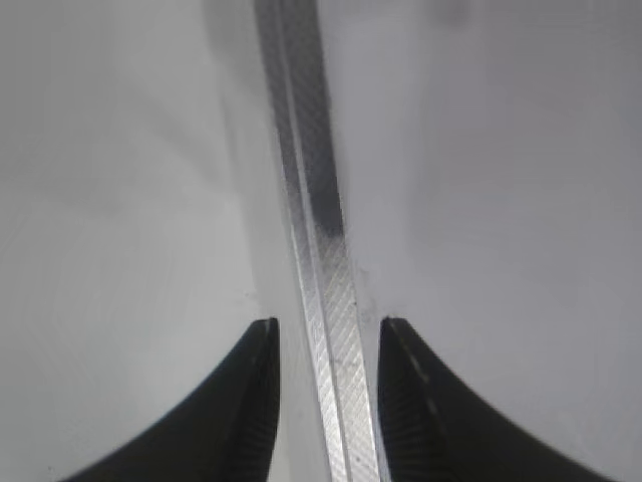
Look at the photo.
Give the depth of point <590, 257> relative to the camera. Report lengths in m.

0.16 m

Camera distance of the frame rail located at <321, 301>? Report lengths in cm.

17 cm

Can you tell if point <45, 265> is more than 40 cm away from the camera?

no

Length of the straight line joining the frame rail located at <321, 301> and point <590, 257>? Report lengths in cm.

9 cm

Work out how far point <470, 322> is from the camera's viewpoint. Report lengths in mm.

170 mm

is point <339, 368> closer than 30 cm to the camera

yes

